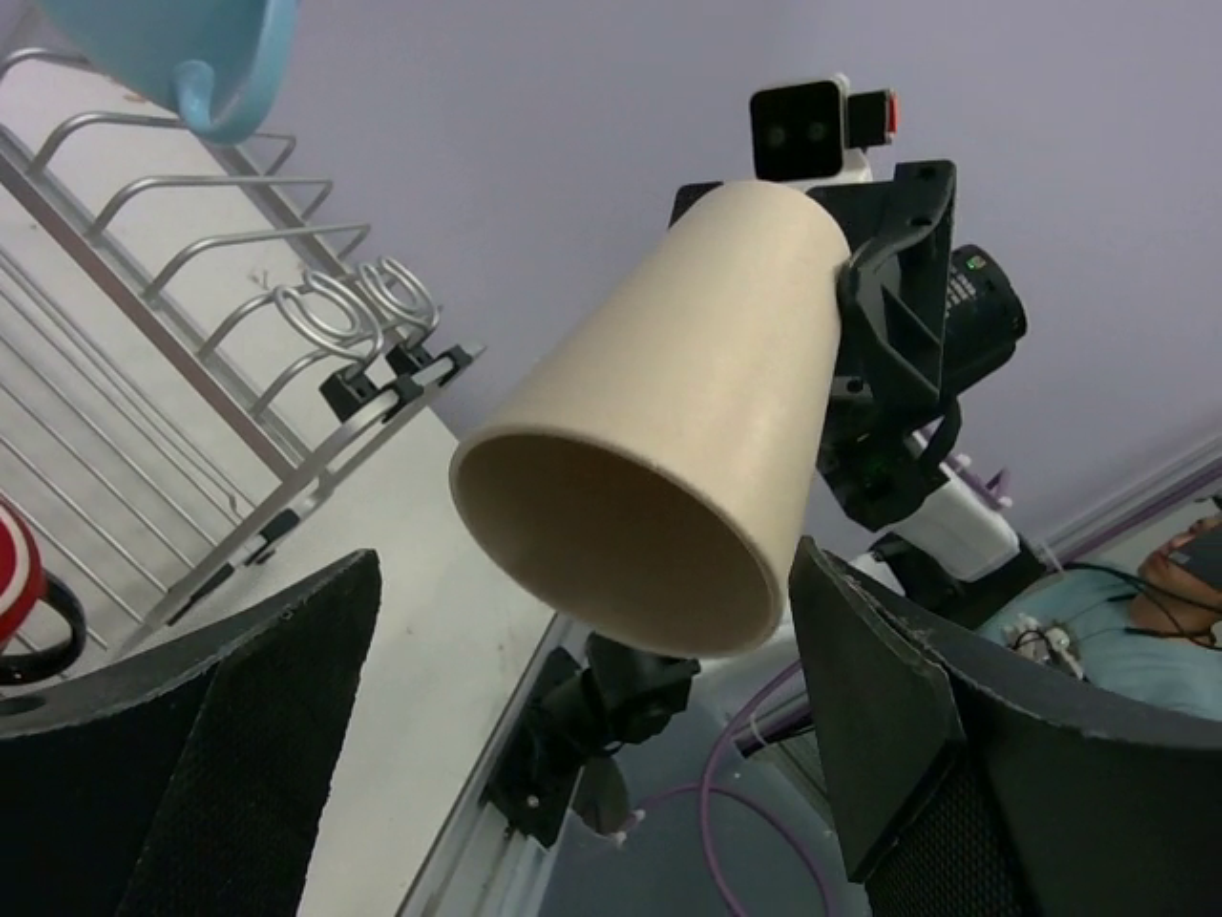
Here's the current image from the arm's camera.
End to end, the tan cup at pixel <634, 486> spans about 11.8 centimeters.
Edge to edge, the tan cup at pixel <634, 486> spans 7.3 centimeters.
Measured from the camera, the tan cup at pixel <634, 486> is 23.3 centimeters away.
